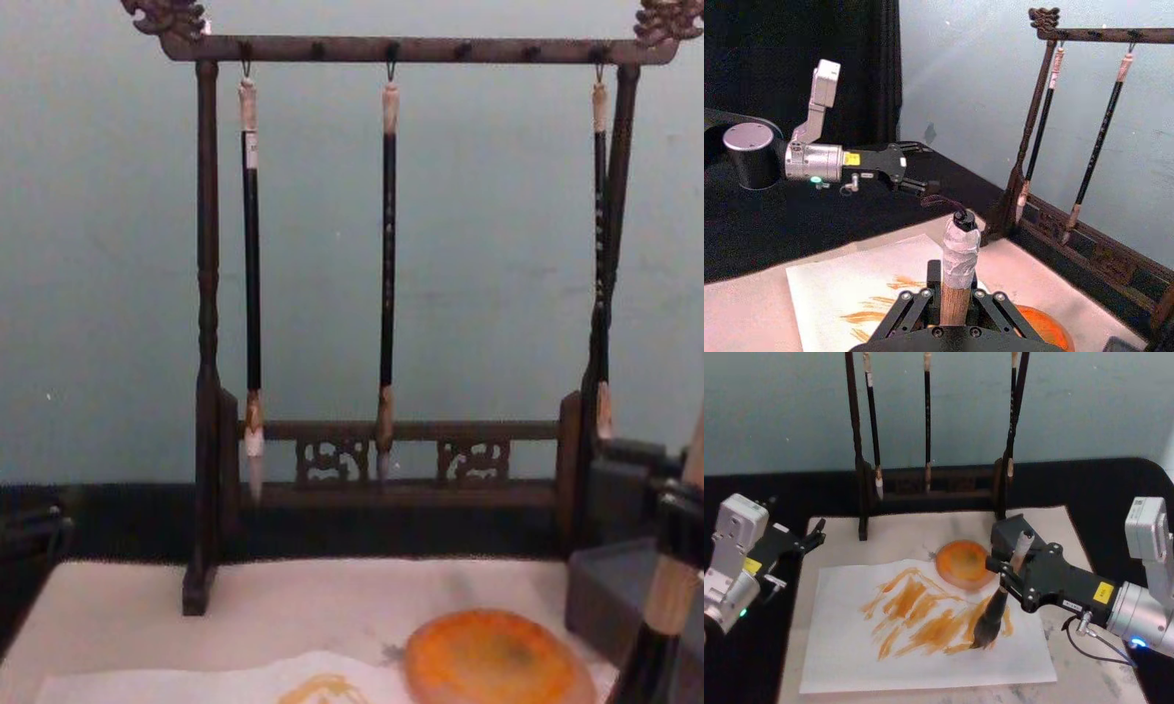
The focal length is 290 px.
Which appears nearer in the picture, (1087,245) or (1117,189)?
(1087,245)

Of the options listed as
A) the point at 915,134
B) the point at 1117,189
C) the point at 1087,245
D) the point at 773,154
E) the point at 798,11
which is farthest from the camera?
the point at 915,134

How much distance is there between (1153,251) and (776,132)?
62.1cm

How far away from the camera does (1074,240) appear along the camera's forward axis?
451 millimetres

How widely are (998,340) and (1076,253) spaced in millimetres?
357

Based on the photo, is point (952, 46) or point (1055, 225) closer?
point (1055, 225)

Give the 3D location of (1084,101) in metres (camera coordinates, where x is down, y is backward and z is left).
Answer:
(-0.135, -0.517, -0.265)

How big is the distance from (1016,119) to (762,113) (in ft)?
2.477

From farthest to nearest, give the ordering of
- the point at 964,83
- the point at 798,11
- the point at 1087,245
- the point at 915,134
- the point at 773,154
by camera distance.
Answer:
the point at 915,134 > the point at 798,11 > the point at 964,83 > the point at 1087,245 > the point at 773,154

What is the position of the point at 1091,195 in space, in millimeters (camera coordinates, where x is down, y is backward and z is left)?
(36, -537, -288)

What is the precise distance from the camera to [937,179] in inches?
29.04

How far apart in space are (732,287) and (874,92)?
2.592 ft

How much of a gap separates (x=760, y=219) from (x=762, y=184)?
146 mm

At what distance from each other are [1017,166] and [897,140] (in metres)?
0.731

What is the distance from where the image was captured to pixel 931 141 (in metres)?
0.950

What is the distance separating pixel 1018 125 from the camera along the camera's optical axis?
64.9cm

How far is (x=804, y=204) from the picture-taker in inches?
22.76

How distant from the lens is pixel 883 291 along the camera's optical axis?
0.387m

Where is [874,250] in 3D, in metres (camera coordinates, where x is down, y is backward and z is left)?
(0.119, -0.463, 0.100)

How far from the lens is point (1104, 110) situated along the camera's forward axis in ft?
1.615

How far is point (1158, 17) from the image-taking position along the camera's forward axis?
0.410m

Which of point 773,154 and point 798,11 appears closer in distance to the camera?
point 773,154

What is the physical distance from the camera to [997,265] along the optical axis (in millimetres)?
457
